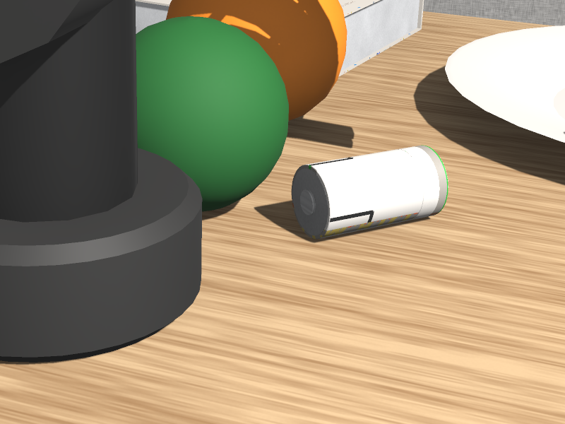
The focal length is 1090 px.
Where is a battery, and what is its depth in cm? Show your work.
Pixel: (369, 191)
Opposite edges: (292, 205), (446, 174)
Span in the image = sqrt((446 - 292)**2 + (205 - 174)**2) = 157 px
Physical span ~ 5.6 cm
Distance from the camera = focal length * physical span / span in the image = 1090 * 5.6 / 157 = 38.9 cm
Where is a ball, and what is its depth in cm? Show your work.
Pixel: (210, 105)
Opposite edges: (211, 19), (214, 209)
Span in the image = sqrt((214 - 211)**2 + (209 - 19)**2) = 190 px
Physical span ~ 6.6 cm
Distance from the camera = focal length * physical span / span in the image = 1090 * 6.6 / 190 = 37.9 cm
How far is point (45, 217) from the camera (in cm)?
29.7
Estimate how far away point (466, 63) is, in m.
0.54
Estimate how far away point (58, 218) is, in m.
0.30
